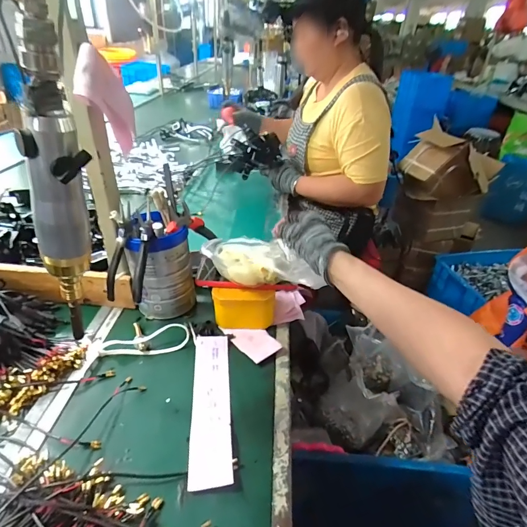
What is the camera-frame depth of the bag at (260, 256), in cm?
51.3
